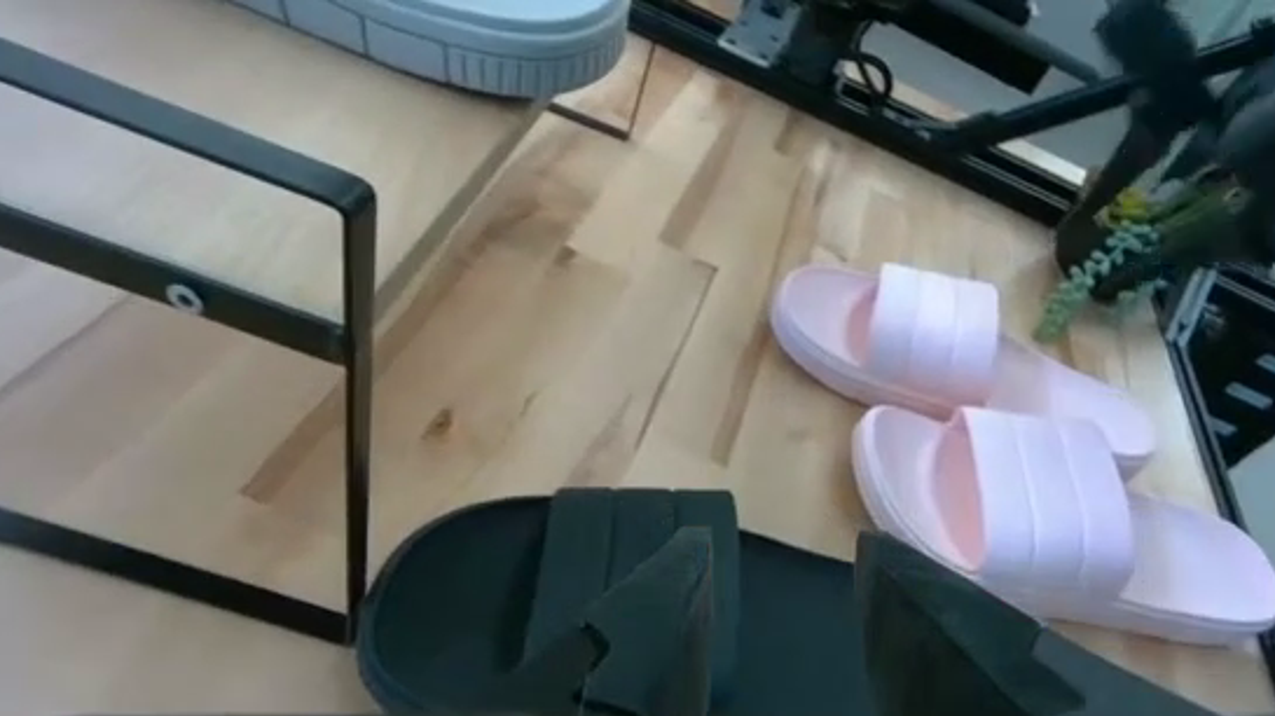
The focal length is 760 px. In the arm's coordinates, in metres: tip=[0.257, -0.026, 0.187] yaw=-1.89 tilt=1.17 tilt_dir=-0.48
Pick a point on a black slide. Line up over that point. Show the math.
Black slide: pixel (576, 548)
Going straight down, the gripper lands: below the picture
Gap right in the picture: about -0.010 m
Gap up in the picture: about 0.091 m
Picture right, in the arm's axes = (cos(yaw), sin(yaw)) = (cos(-1.89), sin(-1.89)) = (-0.314, -0.949)
Picture up, in the arm's axes = (-sin(yaw), cos(yaw)) = (0.949, -0.314)
Move = gap right * picture right + gap up * picture up = -0.010 * (-0.314, -0.949) + 0.091 * (0.949, -0.314) = (0.089, -0.019) m
Goal = tip + move = (0.257, -0.026) + (0.089, -0.019) = (0.346, -0.045) m
Distance to move = sqrt(0.089^2 + (-0.019)^2) = 0.091 m
Already lined up (within 0.02 m)? 0.091 >= 0.02, so no
